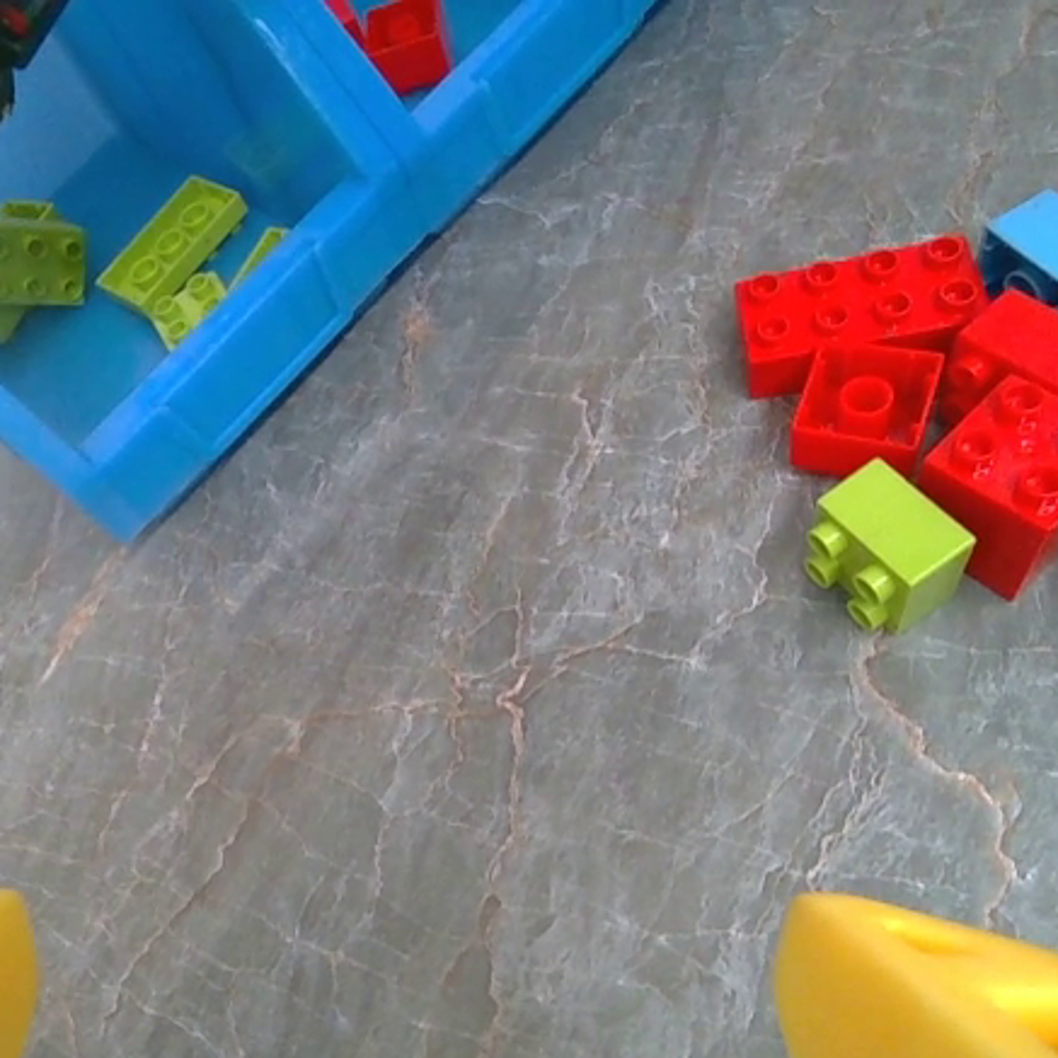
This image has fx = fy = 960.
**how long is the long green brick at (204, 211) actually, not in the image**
2.5 inches

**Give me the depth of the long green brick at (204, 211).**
15.5 inches

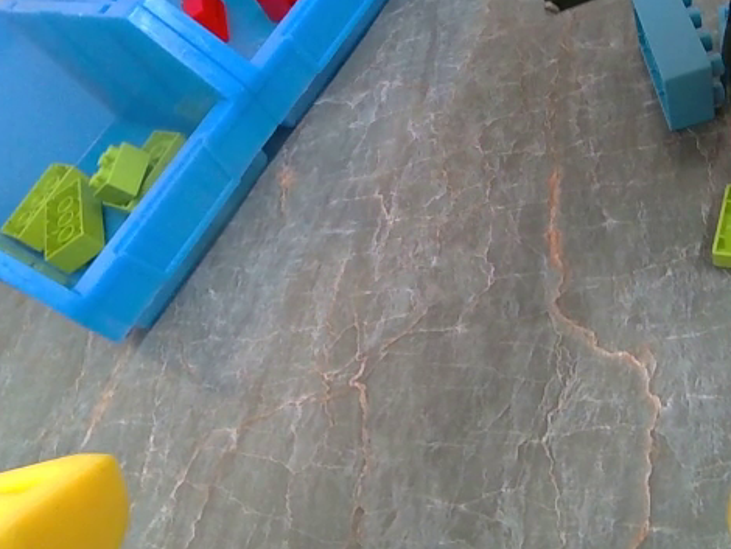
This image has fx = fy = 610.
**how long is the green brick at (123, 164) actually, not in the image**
1.6 inches

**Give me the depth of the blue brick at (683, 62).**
9.8 inches

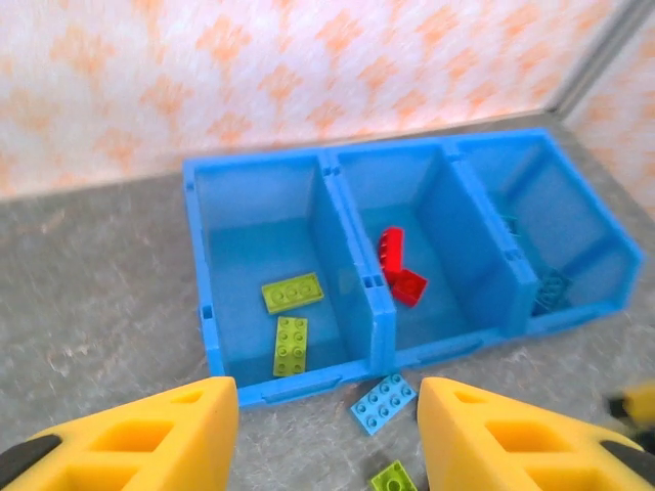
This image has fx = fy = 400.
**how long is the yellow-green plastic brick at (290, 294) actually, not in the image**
2.5 inches

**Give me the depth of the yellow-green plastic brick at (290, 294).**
17.9 inches

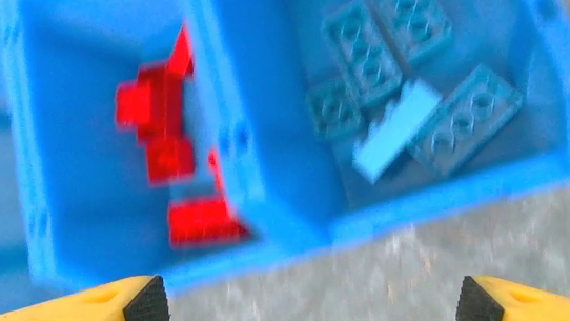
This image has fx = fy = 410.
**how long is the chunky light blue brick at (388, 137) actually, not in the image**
2.6 inches

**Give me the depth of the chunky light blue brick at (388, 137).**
9.8 inches

